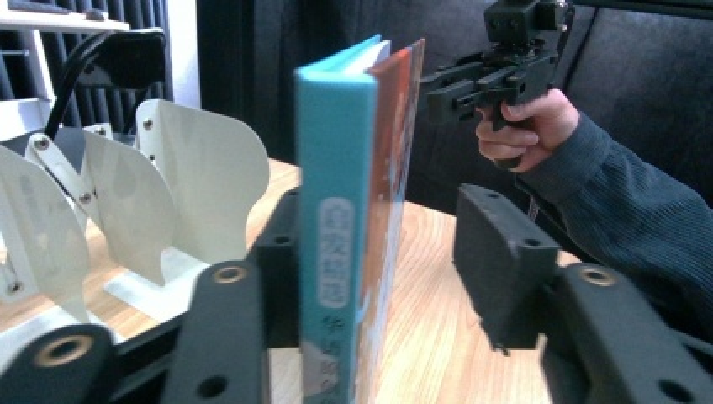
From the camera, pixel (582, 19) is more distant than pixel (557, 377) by 39.6 inches.
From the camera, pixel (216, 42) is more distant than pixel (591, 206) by 42.9 inches.
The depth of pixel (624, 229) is 14.2 inches.
